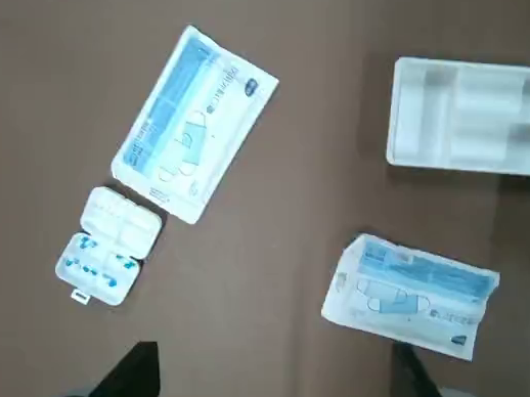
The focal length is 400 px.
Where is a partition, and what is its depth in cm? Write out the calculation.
Location: (475, 116)
Edge pixels: (472, 171), (480, 64)
Size in the image = sqrt((480 - 472)^2 + (171 - 64)^2) = 107 px
Physical size ≈ 14.8 cm
Depth = focal length * physical size / size in the image = 400 * 14.8 / 107 = 55.3 cm
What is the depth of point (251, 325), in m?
0.617
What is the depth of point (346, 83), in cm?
57.0
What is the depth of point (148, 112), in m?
0.567
